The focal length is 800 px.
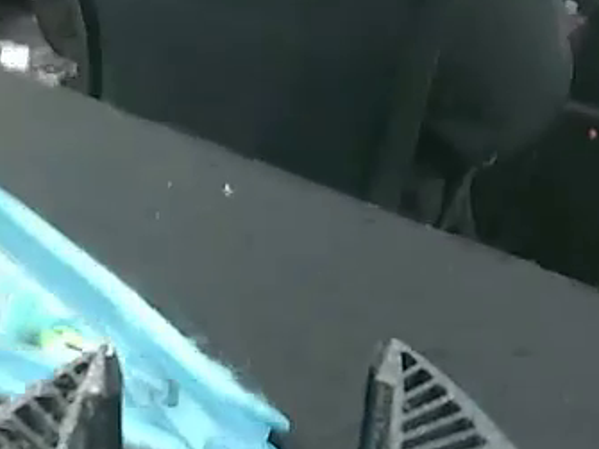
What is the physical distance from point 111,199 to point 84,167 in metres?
0.039

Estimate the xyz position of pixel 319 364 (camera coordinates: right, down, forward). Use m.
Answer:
(0.009, 0.065, 0.378)

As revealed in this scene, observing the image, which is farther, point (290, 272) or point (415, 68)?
point (415, 68)

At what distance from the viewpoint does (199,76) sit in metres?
0.763

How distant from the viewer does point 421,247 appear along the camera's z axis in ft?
1.548

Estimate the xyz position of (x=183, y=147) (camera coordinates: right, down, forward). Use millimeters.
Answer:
(-76, -51, 524)

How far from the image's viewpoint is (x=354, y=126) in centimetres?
72.9

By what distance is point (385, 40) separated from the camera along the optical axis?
0.664 metres

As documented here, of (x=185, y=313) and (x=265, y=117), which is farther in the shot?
(x=265, y=117)

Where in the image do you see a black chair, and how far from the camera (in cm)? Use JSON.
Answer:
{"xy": [251, 4], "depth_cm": 68.8}

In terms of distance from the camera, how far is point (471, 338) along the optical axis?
1.359ft

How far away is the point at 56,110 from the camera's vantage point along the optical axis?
54.2 cm

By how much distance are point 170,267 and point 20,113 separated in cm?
19.3

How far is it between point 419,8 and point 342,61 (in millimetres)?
80

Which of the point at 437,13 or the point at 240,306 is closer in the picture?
the point at 240,306

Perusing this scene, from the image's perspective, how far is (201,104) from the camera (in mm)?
785

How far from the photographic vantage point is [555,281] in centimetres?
46.6

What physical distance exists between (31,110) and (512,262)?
32.6cm
